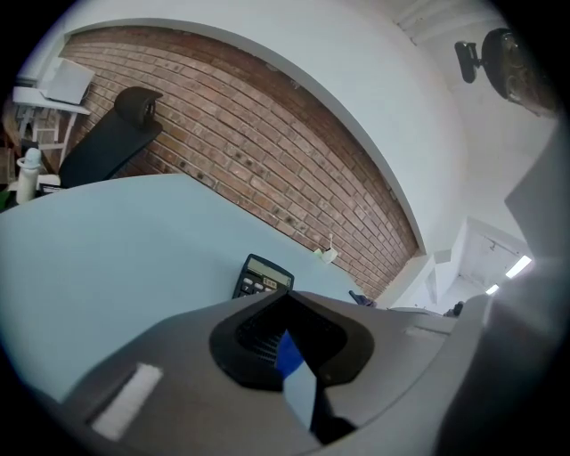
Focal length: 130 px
What's the depth of pixel (187, 206) in this frame?

The camera is 0.340 meters from pixel (187, 206).

Work out whether the calculator or pixel (387, 189) is the more distant one. (Use "missing" if it's out of view.)

Pixel (387, 189).

Where along the depth axis is pixel (380, 183), counting from the camera?

It's about 0.786 meters away.

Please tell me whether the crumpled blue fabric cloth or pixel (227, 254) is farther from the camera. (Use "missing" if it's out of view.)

missing

